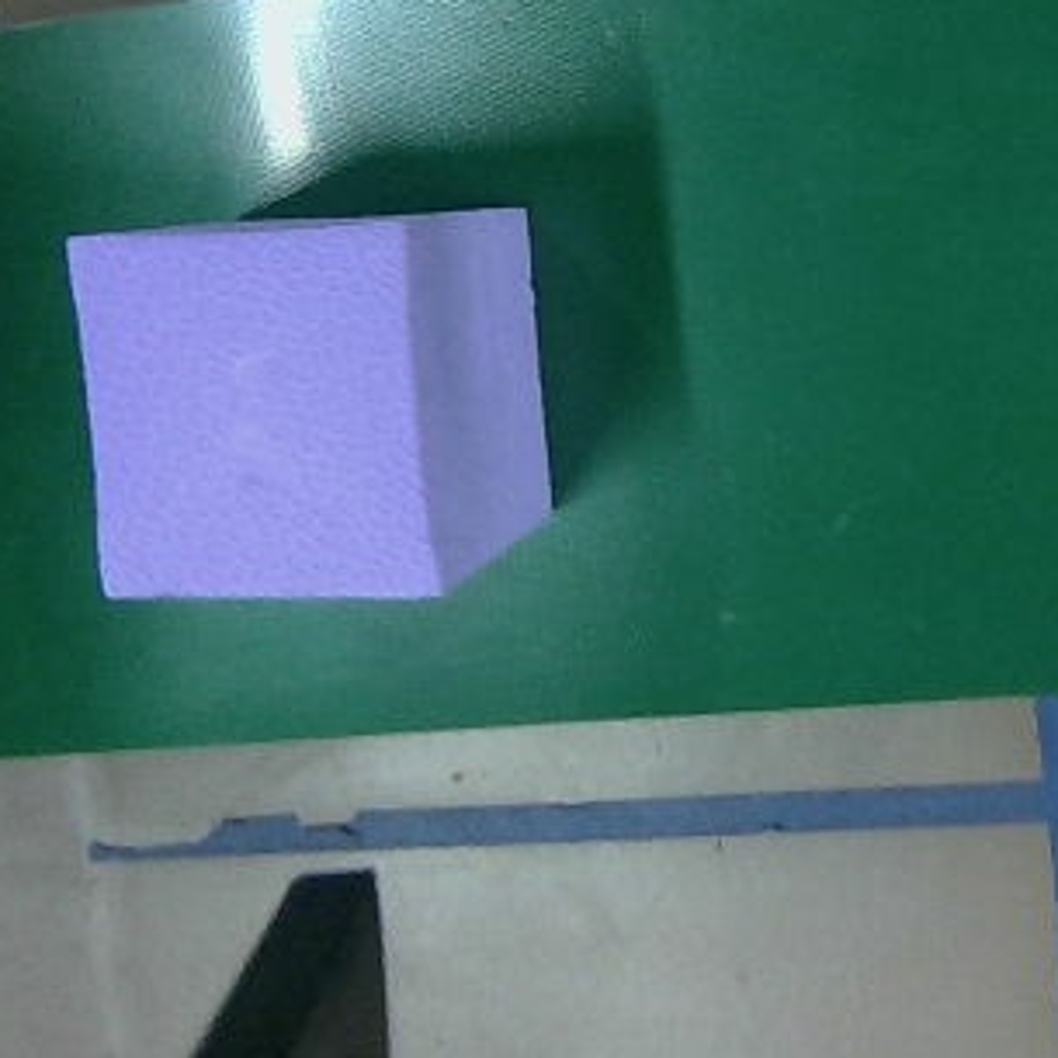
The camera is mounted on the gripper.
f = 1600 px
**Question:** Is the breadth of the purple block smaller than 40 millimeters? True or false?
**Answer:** false

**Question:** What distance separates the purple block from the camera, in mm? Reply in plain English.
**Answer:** Its depth is about 252 millimeters.

